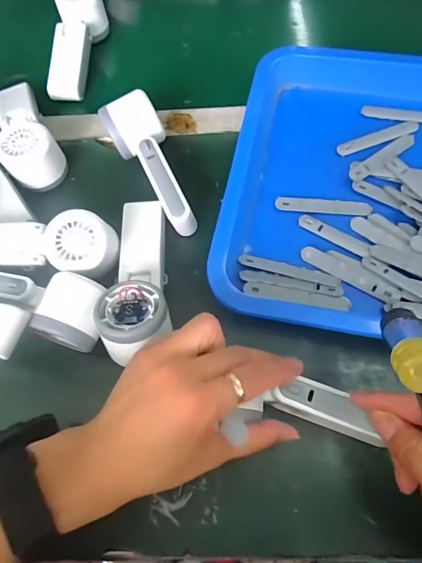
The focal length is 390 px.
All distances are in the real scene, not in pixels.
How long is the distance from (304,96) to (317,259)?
224 millimetres

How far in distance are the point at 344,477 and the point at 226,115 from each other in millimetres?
395

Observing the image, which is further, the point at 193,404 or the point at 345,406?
the point at 345,406

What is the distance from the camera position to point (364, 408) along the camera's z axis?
0.892ft

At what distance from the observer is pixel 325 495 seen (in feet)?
0.988

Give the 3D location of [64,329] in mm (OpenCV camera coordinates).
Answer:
(-122, 40, 327)

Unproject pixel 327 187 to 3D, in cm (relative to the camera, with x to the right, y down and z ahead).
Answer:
(12.2, -9.9, 40.6)

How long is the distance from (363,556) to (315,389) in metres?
0.121

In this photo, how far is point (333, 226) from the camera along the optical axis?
385mm

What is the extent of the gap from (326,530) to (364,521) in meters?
0.028

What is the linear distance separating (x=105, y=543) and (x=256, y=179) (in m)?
0.349

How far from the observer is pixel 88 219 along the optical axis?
0.344 meters

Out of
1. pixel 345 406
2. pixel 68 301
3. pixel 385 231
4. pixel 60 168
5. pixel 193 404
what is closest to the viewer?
pixel 193 404

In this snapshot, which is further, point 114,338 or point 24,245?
point 24,245

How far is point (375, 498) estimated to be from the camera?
0.961 feet

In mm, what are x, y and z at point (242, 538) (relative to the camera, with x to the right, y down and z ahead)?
(24, 191, 295)

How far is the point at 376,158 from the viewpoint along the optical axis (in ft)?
1.323

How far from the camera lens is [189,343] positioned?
10.04 inches

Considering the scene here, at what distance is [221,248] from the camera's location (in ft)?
1.150

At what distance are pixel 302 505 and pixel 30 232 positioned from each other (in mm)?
322

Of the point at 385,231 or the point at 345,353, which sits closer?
the point at 345,353

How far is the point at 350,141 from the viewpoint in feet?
1.383

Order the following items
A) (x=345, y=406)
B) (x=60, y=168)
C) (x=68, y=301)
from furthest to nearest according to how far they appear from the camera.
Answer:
(x=60, y=168), (x=68, y=301), (x=345, y=406)
